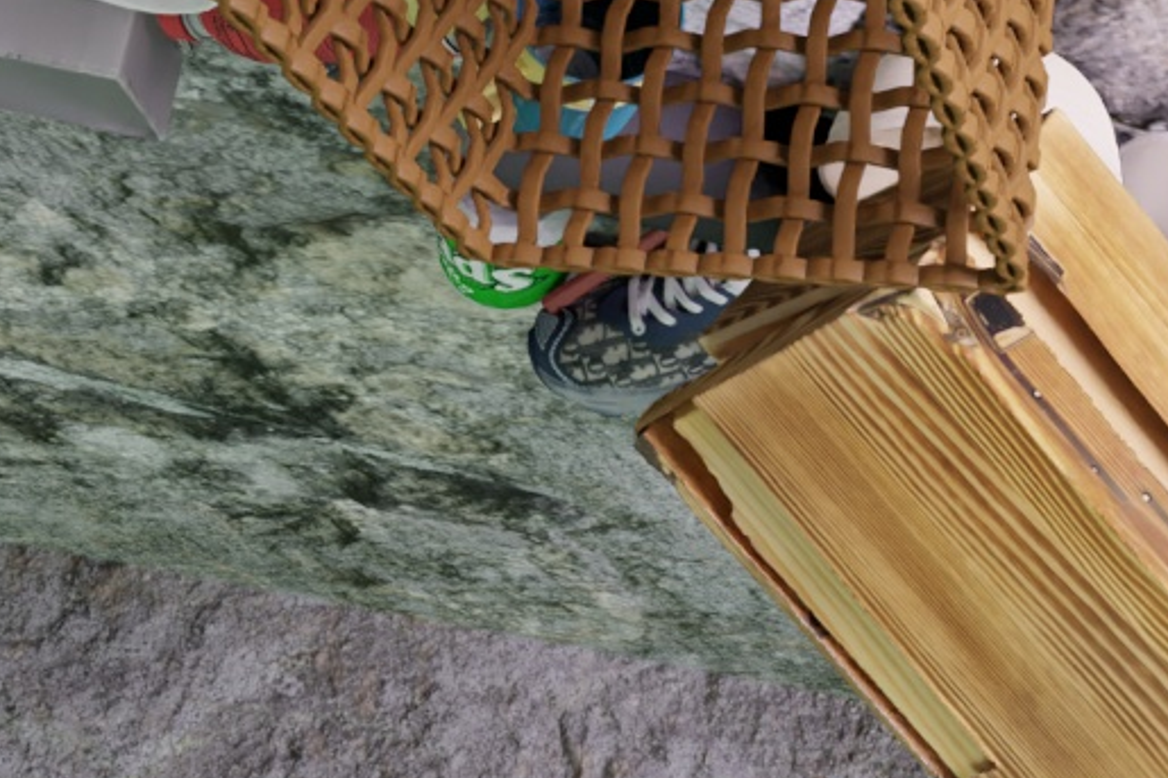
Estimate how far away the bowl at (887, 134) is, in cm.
103.8
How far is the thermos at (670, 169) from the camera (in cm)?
112.3
